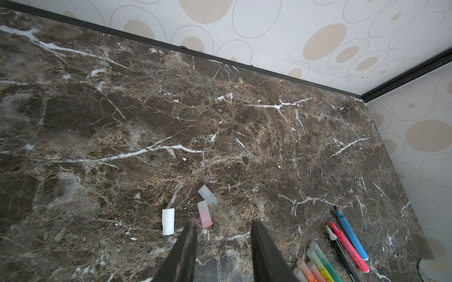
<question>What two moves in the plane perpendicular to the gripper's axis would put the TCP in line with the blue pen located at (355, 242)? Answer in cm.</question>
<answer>right 29.3 cm, down 25.9 cm</answer>
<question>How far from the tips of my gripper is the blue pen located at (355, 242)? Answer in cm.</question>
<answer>42.1 cm</answer>
